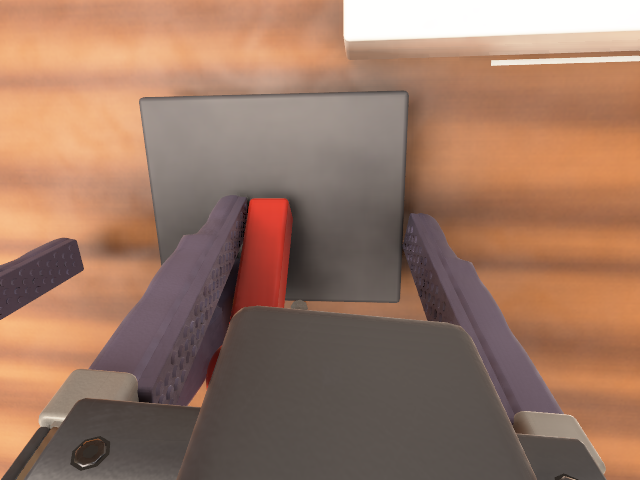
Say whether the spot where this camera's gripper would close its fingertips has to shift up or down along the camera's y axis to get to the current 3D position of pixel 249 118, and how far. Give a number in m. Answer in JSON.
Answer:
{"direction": "up", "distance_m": 0.042}

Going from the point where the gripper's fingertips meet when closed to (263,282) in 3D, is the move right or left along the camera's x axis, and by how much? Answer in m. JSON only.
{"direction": "left", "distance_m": 0.023}

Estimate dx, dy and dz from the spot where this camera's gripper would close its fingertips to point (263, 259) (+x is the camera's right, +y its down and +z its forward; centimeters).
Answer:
(-2.4, 1.5, -2.6)

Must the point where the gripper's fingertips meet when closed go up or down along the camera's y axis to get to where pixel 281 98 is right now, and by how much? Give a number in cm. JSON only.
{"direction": "up", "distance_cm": 4.9}

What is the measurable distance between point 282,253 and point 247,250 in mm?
13

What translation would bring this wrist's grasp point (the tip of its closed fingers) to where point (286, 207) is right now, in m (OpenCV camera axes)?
(-0.016, -0.005, -0.014)

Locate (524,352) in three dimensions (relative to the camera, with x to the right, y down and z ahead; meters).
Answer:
(0.050, 0.027, 0.095)

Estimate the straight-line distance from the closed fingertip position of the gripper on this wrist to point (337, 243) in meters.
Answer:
0.010

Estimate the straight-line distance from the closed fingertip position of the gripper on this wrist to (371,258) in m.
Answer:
0.025

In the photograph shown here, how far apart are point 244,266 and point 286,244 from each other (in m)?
0.019

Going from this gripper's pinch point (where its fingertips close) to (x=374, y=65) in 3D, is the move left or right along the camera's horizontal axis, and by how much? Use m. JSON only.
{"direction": "right", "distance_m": 0.021}

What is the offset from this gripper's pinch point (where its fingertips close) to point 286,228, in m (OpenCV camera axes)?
(-0.016, 0.003, -0.017)

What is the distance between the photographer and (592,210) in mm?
180

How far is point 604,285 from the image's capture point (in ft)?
0.621

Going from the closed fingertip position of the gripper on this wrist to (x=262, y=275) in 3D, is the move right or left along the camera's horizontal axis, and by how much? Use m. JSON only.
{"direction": "left", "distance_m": 0.024}

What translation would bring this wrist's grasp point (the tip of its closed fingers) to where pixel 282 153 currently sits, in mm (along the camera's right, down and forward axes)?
(-18, -28, -8)

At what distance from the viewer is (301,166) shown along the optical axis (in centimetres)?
16.2

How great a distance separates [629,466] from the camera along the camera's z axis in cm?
21.6

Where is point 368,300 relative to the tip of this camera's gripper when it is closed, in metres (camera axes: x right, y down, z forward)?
(0.019, 0.035, 0.007)

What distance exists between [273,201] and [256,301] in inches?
1.64
